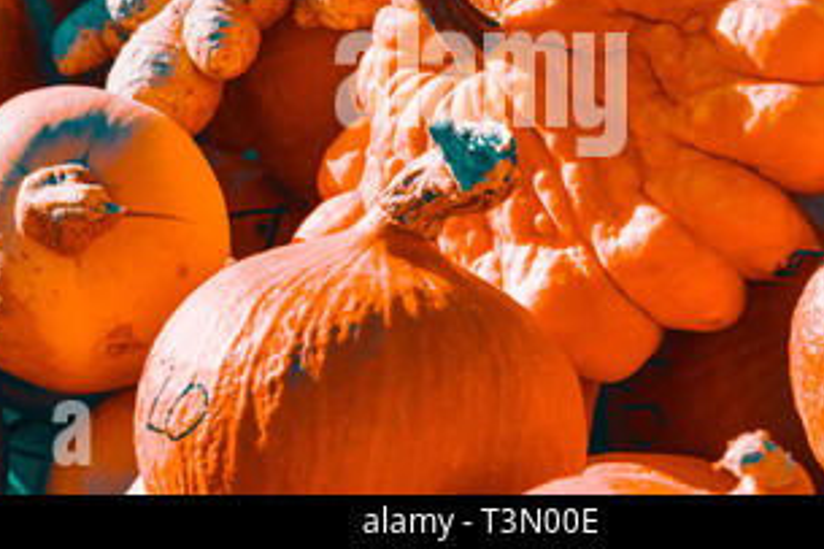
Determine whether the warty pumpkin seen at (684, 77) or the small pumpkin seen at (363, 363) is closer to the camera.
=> The small pumpkin.
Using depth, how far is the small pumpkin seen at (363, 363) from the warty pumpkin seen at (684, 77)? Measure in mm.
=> 188 mm.
